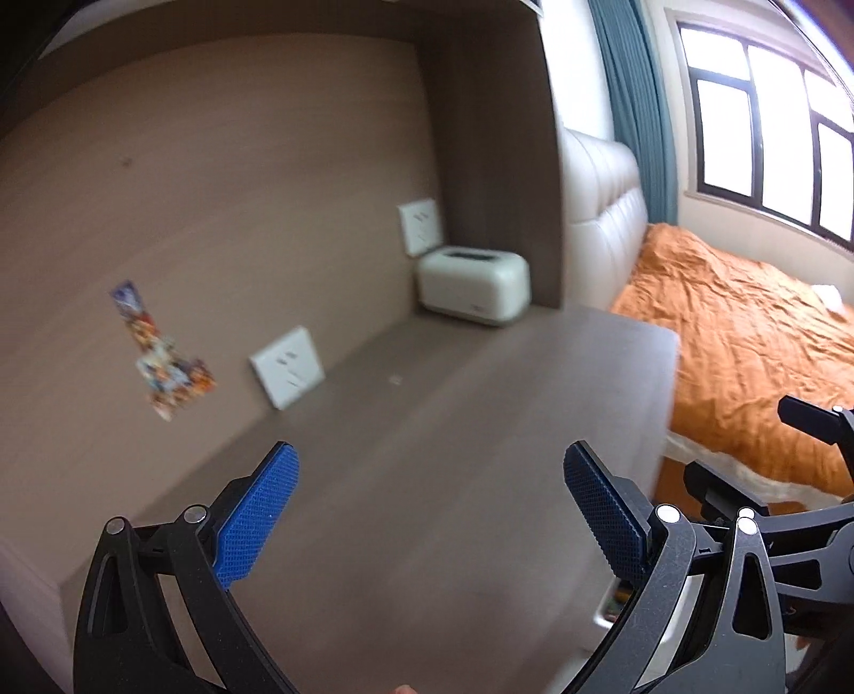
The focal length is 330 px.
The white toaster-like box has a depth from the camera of 46.8 cm.
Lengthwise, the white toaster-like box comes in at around 18.2 cm.
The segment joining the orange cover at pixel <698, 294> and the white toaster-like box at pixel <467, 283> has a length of 114.1 cm.
